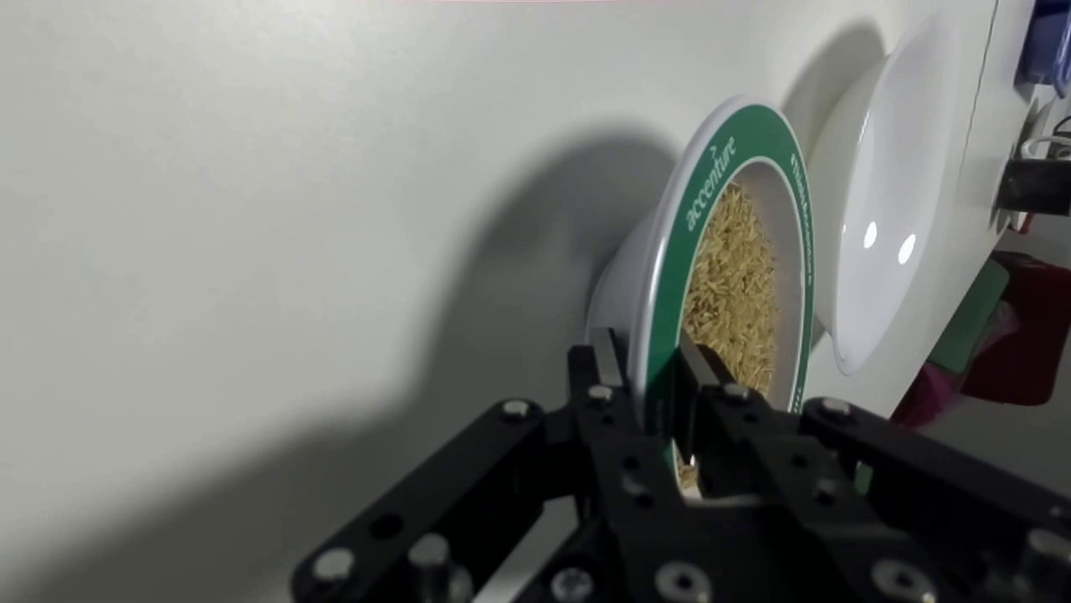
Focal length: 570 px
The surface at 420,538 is 63mm above the tabletop.
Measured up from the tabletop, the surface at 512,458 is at 57mm.
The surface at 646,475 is 83mm above the tabletop.
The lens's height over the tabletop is 126mm.
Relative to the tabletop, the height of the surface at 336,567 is 60mm.
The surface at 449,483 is 57mm above the tabletop.
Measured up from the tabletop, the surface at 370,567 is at 63mm.
